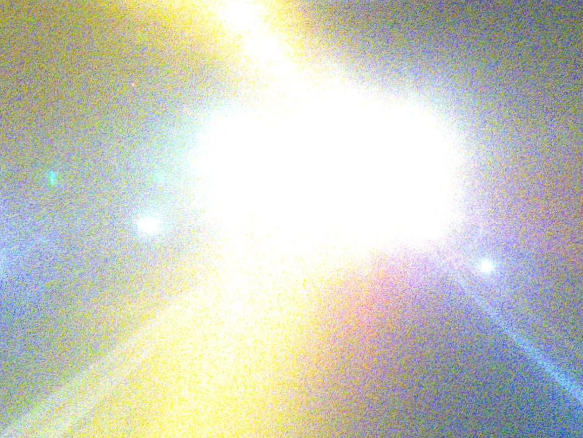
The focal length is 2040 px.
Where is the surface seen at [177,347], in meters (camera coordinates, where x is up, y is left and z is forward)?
(-1.13, 1.01, 18.05)

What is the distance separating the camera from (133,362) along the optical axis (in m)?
16.9

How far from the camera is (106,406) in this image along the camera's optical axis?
528 inches

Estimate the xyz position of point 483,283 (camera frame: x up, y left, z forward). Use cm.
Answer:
(-89, -265, 2811)

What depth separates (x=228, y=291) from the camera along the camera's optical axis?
26.0 m

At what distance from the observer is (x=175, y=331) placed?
19045mm

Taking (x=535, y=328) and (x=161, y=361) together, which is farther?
(x=535, y=328)

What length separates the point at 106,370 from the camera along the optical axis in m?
15.8

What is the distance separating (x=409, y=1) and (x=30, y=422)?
1194 inches

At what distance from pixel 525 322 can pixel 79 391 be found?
779 cm

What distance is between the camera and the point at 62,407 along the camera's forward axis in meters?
13.4

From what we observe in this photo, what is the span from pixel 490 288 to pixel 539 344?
8.54 meters

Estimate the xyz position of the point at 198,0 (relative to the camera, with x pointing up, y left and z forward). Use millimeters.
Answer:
(4479, 1914, 42076)

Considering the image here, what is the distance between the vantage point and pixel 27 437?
11.9 m

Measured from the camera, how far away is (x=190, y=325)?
2029 centimetres

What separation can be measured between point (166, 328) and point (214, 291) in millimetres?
5375

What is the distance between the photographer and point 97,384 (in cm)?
1473

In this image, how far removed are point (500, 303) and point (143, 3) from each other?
19775 mm

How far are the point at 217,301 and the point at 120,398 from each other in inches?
400
